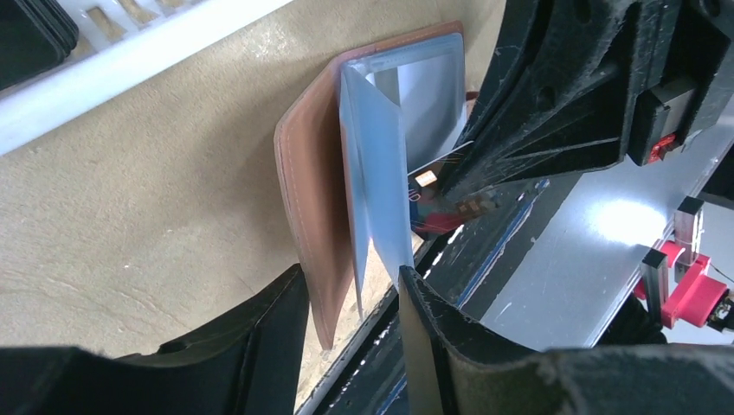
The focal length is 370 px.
end effector tip to the white tray at 47,101 distance (cm) ... 10.5
tool tip to the brown card holder at 309,162 along axis (cm) ... 2.5
the brown card holder at 309,162 sideways distance from gripper (cm) ... left: 1.6
